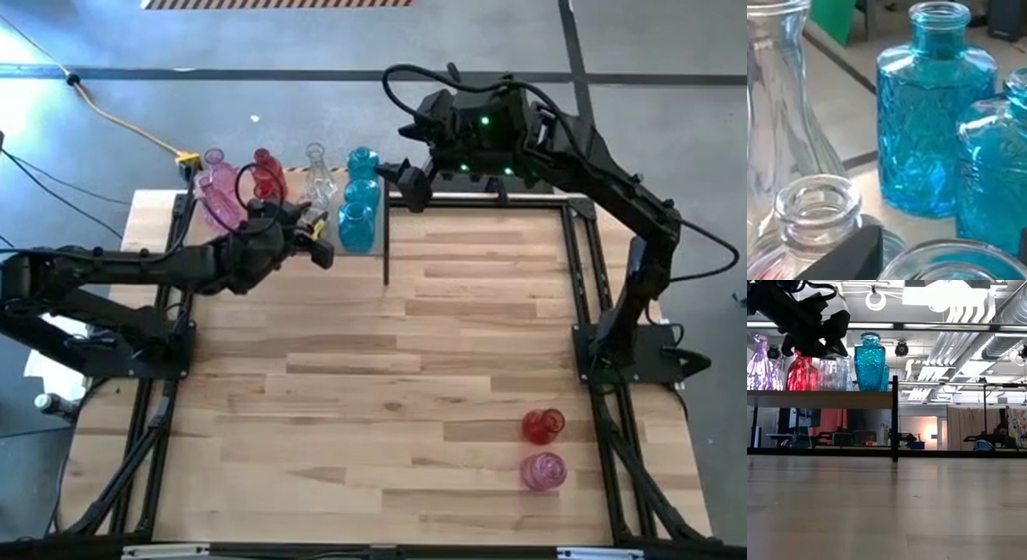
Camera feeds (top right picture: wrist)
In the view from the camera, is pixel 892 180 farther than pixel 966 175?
Yes

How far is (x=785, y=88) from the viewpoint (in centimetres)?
16.5

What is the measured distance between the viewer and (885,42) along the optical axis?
345.3 centimetres

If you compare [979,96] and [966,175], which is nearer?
[966,175]

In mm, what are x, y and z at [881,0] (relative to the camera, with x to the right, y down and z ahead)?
(-42, -1135, 3675)

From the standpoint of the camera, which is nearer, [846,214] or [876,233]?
[876,233]

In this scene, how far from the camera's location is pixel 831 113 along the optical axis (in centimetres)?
249.7

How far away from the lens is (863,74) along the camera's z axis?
295.8cm

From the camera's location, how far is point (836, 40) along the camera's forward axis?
3.477 m

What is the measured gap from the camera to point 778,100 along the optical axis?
0.166 metres

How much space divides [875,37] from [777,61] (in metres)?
3.454

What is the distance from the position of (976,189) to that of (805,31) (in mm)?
3639

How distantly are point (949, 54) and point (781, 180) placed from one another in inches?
3.96

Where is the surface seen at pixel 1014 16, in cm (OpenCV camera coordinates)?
(101.6, -97.7, 348.2)

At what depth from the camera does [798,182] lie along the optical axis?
0.141 m

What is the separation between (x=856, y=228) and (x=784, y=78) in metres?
0.063

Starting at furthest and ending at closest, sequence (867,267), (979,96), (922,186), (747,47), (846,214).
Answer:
(922,186), (979,96), (747,47), (846,214), (867,267)

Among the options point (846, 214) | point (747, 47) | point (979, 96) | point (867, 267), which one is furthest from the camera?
point (979, 96)

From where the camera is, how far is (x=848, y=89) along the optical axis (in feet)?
9.044

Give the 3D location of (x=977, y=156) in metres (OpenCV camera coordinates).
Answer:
(0.035, 0.007, 0.166)

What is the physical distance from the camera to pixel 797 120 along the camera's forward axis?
0.173m

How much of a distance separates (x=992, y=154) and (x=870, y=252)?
0.290 feet

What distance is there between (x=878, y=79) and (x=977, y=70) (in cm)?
5.1
